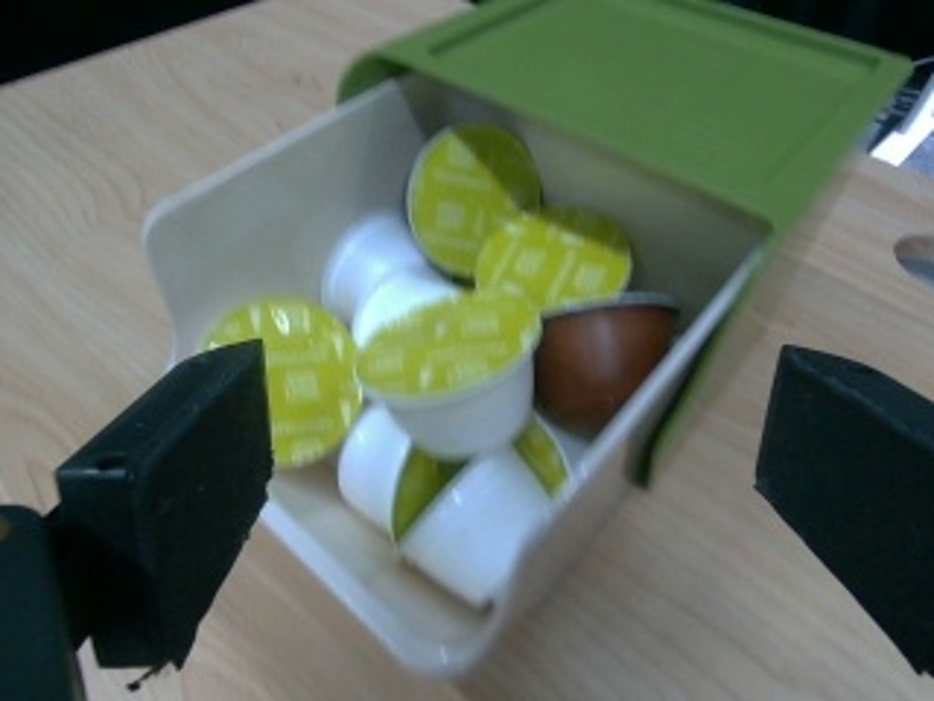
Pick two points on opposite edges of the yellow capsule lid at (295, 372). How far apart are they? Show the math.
Actual size ≈ 5.2 cm
Edges: (255, 302), (337, 443)
Size in the image = √((337 - 255)² + (443 - 302)²) = 163 px
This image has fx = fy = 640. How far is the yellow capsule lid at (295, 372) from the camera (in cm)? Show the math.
Depth = focal length × actual size / size in the image = 640 × 5.2 / 163 = 20.4 cm
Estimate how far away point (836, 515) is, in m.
0.077
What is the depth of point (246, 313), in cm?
19.6
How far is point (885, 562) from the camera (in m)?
0.070
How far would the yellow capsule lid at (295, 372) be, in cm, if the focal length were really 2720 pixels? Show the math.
Depth = focal length × actual size / size in the image = 2720 × 5.2 / 163 = 86.8 cm
